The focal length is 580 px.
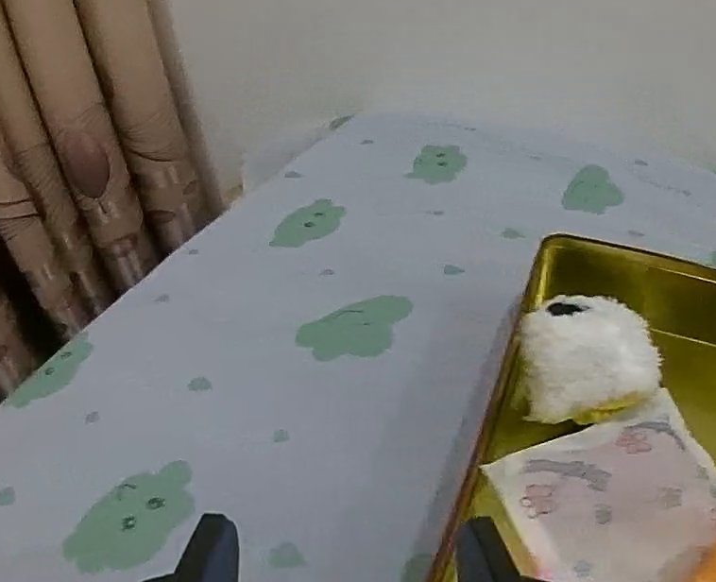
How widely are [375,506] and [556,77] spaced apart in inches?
16.24

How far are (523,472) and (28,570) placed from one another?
8.49 inches

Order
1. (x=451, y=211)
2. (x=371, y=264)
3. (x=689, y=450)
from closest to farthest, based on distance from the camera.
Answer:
(x=689, y=450) < (x=371, y=264) < (x=451, y=211)

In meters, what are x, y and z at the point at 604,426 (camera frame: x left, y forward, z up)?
(-0.104, 0.225, -0.054)

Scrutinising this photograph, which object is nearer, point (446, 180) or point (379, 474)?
point (379, 474)

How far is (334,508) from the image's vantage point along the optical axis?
0.227 m

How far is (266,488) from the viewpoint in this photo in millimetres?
237

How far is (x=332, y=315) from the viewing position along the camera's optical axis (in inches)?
13.09

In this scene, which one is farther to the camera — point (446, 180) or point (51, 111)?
point (51, 111)

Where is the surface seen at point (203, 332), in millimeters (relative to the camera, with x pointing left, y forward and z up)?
(89, 328, -23)

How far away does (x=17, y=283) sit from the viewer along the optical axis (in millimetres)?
601

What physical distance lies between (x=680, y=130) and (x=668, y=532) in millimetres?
380

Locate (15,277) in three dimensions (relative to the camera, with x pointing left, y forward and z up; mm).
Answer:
(396, 596, 28)

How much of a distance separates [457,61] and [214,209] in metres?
0.423

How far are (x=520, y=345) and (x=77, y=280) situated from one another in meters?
0.597

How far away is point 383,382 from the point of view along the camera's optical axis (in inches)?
11.25

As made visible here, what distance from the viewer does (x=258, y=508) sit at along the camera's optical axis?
0.228 metres

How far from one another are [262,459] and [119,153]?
0.537m

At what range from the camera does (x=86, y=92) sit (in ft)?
1.942

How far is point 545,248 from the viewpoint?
0.285 metres

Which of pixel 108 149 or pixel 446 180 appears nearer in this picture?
pixel 446 180

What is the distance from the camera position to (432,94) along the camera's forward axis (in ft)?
1.796

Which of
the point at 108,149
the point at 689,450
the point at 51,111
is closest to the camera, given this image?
the point at 689,450
